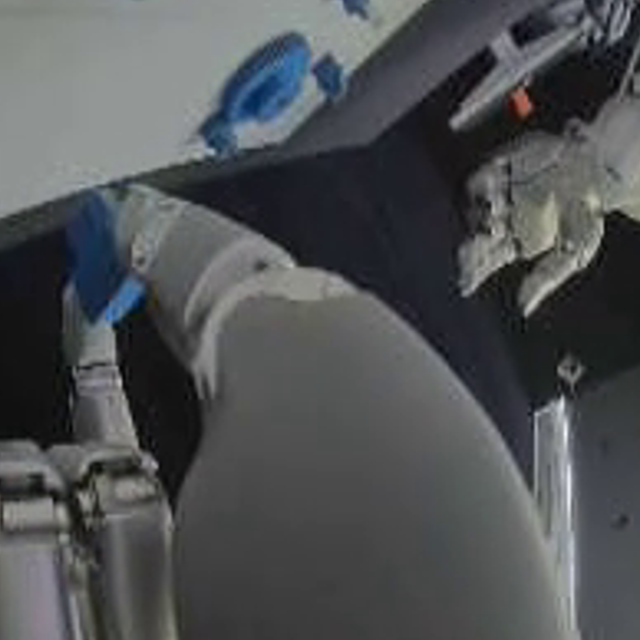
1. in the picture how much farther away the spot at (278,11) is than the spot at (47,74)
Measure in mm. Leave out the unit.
83
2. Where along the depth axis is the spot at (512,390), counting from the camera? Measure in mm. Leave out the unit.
2223
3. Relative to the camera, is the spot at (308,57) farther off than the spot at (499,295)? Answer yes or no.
No
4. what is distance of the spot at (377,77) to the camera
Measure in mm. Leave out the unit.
456
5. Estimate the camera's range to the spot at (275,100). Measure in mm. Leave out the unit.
261
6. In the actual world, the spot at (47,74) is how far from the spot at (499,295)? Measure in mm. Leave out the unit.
2695
